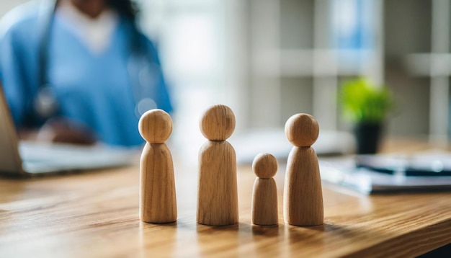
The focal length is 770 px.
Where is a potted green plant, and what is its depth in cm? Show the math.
Pixel: (366, 111)
Opposite edges: (362, 77), (372, 153)
Span in pixels = sqrt((372 - 362)^2 + (153 - 77)^2) = 77 px
Actual span ≈ 17.3 cm
Depth = focal length * actual span / span in pixels = 770 * 17.3 / 77 = 173.0 cm
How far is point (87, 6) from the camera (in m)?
2.247
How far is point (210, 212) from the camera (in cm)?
104.2
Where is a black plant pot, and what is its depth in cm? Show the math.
Pixel: (367, 138)
Opposite edges: (366, 153), (369, 123)
Span in pixels = sqrt((369 - 366)^2 + (153 - 123)^2) = 30 px
Actual span ≈ 6.9 cm
Depth = focal length * actual span / span in pixels = 770 * 6.9 / 30 = 177.1 cm
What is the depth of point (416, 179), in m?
1.291
